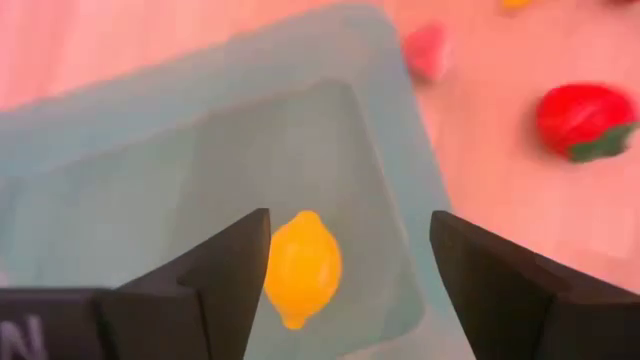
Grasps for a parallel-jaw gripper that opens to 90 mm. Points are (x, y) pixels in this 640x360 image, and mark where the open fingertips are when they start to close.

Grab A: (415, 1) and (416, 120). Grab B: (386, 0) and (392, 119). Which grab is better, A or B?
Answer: A

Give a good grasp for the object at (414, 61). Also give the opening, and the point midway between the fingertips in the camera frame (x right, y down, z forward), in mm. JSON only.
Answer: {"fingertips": [[385, 65], [457, 56]], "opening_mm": 45, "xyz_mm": [62, -70, 195]}

